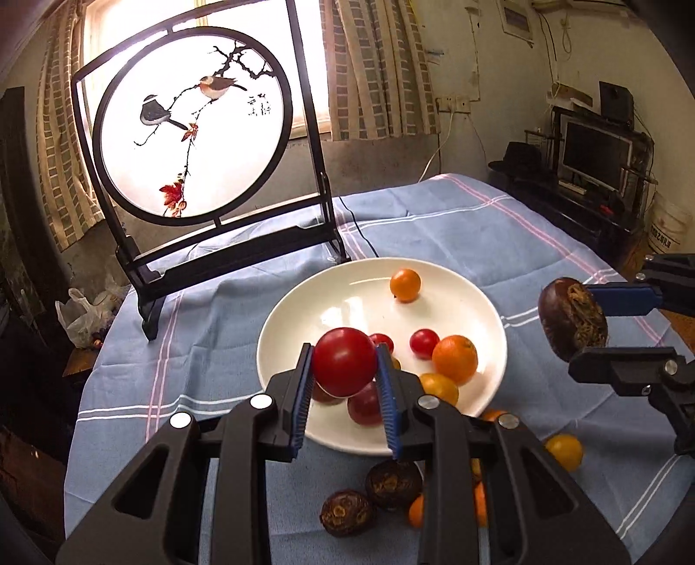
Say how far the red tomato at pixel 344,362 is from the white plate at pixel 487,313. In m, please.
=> 0.22 meters
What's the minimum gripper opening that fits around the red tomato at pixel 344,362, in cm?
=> 3 centimeters
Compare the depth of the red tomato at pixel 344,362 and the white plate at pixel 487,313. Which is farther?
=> the white plate
